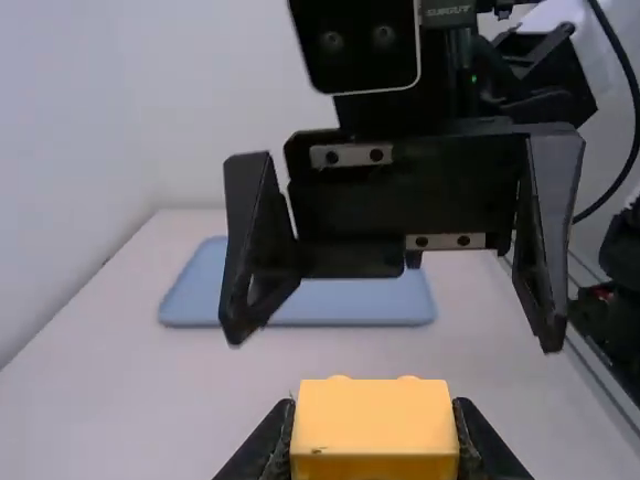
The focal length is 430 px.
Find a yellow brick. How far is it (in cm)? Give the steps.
Position in the image: (373, 452)
Endpoints: (290, 452), (457, 452)
Apparent size = 457 - 290 = 167 px
Actual size ≈ 3.0 cm
Depth = focal length · actual size / apparent size = 430 · 3.0 / 167 = 7.7 cm
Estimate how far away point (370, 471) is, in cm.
7.9
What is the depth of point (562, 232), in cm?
13.2
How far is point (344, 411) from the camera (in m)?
0.09
